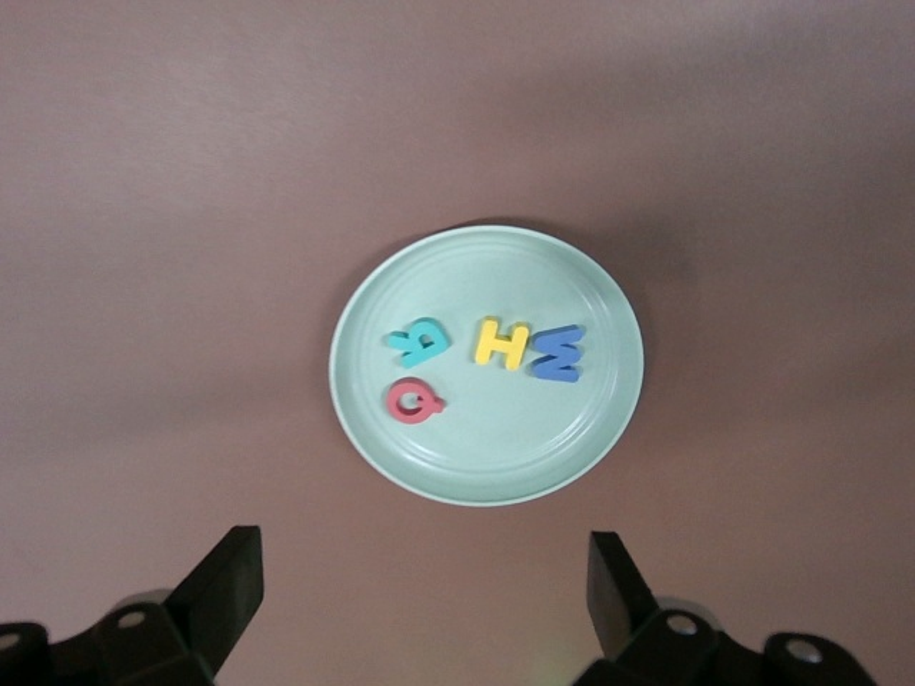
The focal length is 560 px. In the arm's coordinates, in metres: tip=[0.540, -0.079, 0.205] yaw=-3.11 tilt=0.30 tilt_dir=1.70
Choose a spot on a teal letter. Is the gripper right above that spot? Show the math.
Teal letter: pixel (418, 340)
Spot straight below the gripper: (435, 324)
Gap right in the picture ≈ -0.011 m
Gap up in the picture ≈ -0.011 m
Picture right, in the arm's axes = (cos(yaw), sin(yaw)) = (cos(-3.11), sin(-3.11)) = (-1.000, -0.032)
Picture up, in the arm's axes = (-sin(yaw), cos(yaw)) = (0.032, -1.000)
Move = gap right × picture right + gap up × picture up = -0.011 × (-1.000, -0.032) + (-0.011) × (0.032, -1.000) = (0.011, 0.011) m
Goal = tip + move = (0.540, -0.079) + (0.011, 0.011) = (0.551, -0.068) m
Length of the move = √(0.011² + 0.011²) = 0.016 m
Lined up (within 0.02 m)? 0.016 < 0.02, so yes
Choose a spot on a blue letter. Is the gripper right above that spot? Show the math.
Blue letter: pixel (558, 353)
Spot straight below the gripper: (435, 324)
Gap right in the picture ≈ 0.079 m
Gap up in the picture ≈ -0.023 m
Picture right, in the arm's axes = (cos(yaw), sin(yaw)) = (cos(-3.11), sin(-3.11)) = (-1.000, -0.032)
Picture up, in the arm's axes = (-sin(yaw), cos(yaw)) = (0.032, -1.000)
Move = gap right × picture right + gap up × picture up = 0.079 × (-1.000, -0.032) + (-0.023) × (0.032, -1.000) = (-0.080, 0.020) m
Goal = tip + move = (0.540, -0.079) + (-0.080, 0.020) = (0.460, -0.059) m
Length of the move = √((-0.080)² + 0.020²) = 0.082 m
Lined up (within 0.02 m)? 0.082 ≥ 0.02, so no
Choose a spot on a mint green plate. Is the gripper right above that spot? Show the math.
Mint green plate: pixel (488, 453)
Spot straight below the gripper: (435, 324)
Gap right in the picture ≈ 0.034 m
Gap up in the picture ≈ -0.102 m
Picture right, in the arm's axes = (cos(yaw), sin(yaw)) = (cos(-3.11), sin(-3.11)) = (-1.000, -0.032)
Picture up, in the arm's axes = (-sin(yaw), cos(yaw)) = (0.032, -1.000)
Move = gap right × picture right + gap up × picture up = 0.034 × (-1.000, -0.032) + (-0.102) × (0.032, -1.000) = (-0.037, 0.101) m
Goal = tip + move = (0.540, -0.079) + (-0.037, 0.101) = (0.503, 0.022) m
Length of the move = √((-0.037)² + 0.101²) = 0.108 m
Lined up (within 0.02 m)? 0.108 ≥ 0.02, so no
